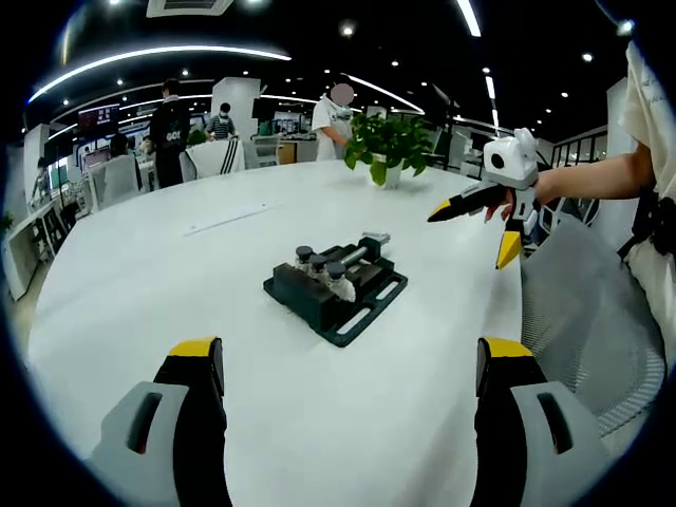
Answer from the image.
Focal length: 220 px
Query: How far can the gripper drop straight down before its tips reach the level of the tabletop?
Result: 80mm
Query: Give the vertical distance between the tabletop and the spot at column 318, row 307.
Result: 36mm
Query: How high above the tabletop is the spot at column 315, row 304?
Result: 38mm
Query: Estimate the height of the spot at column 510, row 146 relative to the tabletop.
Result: 216mm
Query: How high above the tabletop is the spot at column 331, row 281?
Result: 50mm
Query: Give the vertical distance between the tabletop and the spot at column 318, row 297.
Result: 43mm
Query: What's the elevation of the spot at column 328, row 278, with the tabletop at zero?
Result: 51mm
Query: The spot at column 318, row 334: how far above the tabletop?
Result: 0mm
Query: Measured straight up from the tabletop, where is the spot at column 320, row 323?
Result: 17mm
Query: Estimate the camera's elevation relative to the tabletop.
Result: 186mm
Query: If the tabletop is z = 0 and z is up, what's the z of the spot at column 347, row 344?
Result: 0mm
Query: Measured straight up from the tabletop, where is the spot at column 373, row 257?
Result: 25mm
